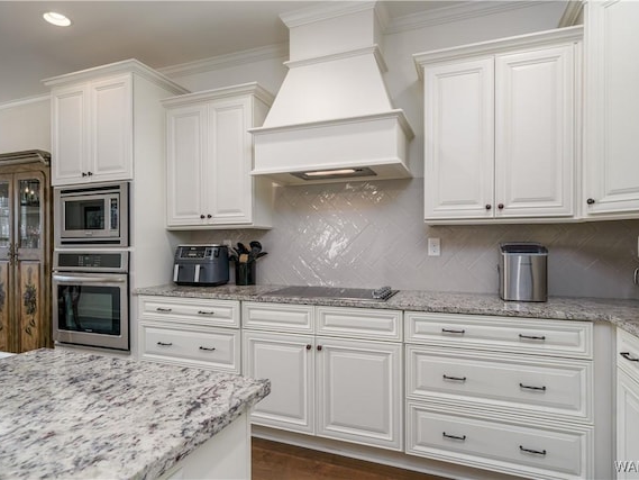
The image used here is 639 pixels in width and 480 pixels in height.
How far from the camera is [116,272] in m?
2.65

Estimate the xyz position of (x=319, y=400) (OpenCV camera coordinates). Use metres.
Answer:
(0.00, 0.93, 2.19)

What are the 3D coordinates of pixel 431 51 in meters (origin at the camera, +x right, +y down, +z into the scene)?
(0.69, -1.17, 2.36)

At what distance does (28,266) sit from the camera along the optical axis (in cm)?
332

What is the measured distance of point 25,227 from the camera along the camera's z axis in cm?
337

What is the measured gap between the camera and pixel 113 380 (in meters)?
0.86

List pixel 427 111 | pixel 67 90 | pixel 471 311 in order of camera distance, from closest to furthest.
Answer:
pixel 471 311, pixel 427 111, pixel 67 90

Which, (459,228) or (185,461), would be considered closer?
(185,461)

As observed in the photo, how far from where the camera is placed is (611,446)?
1736 millimetres

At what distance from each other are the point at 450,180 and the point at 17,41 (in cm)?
332

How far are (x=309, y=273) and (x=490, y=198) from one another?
136cm

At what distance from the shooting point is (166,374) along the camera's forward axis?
2.95ft

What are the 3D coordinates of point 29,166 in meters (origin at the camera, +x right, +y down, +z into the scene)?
(-2.59, -0.65, 3.29)

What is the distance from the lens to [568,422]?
179cm

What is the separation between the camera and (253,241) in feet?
9.90

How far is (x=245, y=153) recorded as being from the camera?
105 inches

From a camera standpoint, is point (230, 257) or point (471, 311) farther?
point (230, 257)

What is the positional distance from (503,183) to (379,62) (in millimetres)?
1105

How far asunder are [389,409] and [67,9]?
3.17 metres

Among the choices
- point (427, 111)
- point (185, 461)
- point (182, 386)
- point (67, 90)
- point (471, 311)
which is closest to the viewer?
point (185, 461)

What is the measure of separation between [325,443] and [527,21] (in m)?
2.91

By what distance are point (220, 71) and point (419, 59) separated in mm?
1749

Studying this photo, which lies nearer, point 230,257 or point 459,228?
point 459,228
